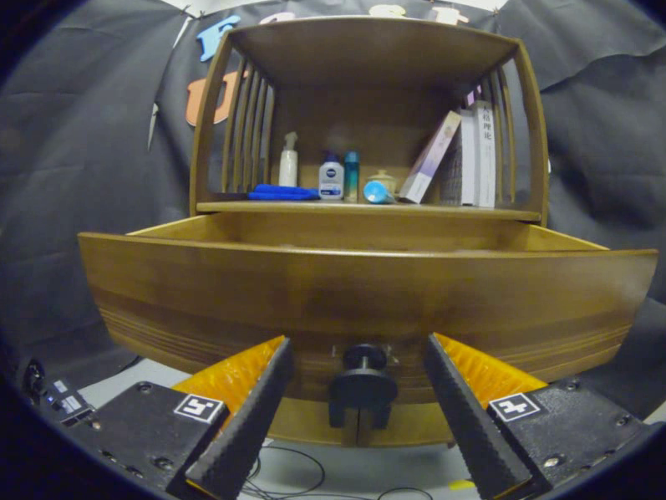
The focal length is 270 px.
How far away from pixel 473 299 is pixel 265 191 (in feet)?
1.648

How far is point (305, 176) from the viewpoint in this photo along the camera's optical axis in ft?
2.220

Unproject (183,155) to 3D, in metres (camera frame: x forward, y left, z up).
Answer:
(0.938, 0.645, 0.436)

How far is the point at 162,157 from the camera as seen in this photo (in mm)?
931

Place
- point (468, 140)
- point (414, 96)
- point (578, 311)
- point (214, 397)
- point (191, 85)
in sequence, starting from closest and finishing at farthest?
1. point (214, 397)
2. point (578, 311)
3. point (468, 140)
4. point (414, 96)
5. point (191, 85)

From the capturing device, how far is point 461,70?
1.399ft

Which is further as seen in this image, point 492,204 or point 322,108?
point 322,108

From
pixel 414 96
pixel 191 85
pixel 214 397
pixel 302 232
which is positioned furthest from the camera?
pixel 191 85

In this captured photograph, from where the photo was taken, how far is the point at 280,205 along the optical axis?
354 mm

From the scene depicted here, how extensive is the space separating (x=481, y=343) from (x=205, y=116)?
464 millimetres

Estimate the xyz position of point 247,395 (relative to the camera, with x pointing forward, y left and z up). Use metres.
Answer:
(0.088, 0.035, -0.066)

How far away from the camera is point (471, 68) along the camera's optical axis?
1.319 ft

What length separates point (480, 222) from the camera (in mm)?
362

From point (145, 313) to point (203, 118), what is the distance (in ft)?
1.075

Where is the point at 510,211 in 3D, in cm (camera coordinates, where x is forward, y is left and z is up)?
(32.6, -25.8, 6.1)

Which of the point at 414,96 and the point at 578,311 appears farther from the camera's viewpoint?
the point at 414,96

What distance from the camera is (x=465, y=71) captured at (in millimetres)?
428

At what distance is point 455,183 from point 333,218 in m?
0.322

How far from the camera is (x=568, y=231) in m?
0.691

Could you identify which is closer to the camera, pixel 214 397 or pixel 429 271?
pixel 214 397

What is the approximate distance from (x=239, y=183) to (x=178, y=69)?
3.484 ft

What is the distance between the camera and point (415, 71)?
476mm

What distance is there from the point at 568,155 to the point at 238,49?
110.5 centimetres
